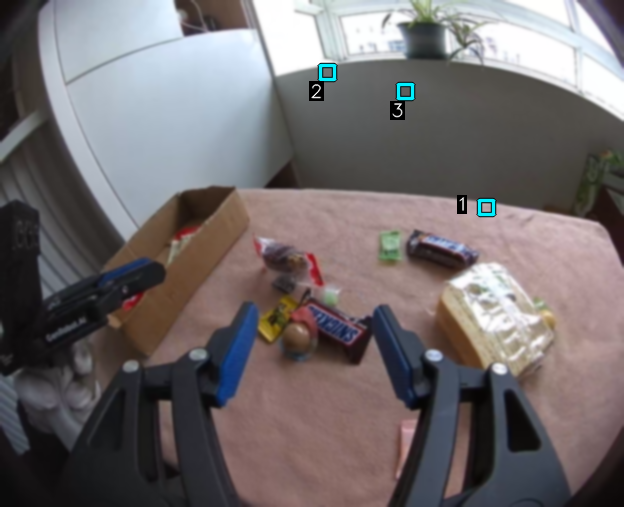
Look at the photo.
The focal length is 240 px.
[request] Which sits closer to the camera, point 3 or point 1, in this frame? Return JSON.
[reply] {"answer": "point 1"}
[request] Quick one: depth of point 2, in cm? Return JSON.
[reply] {"answer_cm": 59.9}
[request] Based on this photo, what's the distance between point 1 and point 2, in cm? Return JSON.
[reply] {"answer_cm": 61.4}
